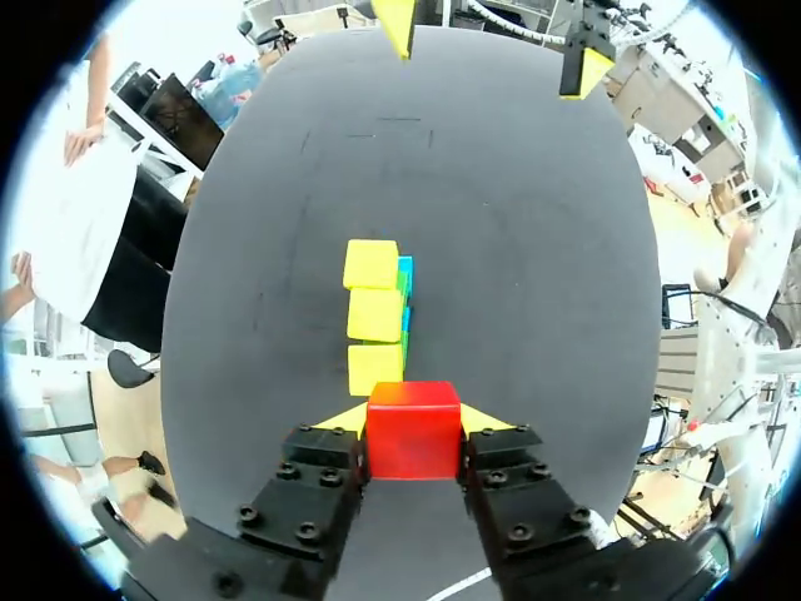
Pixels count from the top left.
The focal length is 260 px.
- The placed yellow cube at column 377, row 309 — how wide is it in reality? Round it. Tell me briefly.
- Best guess: 3 cm.
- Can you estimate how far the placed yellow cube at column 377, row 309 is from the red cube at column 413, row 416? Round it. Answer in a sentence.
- They're about 9 cm apart.
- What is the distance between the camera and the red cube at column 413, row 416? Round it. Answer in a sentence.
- That's 8 cm.
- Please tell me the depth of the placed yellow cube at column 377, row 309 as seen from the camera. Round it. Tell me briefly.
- Maybe 16 cm.
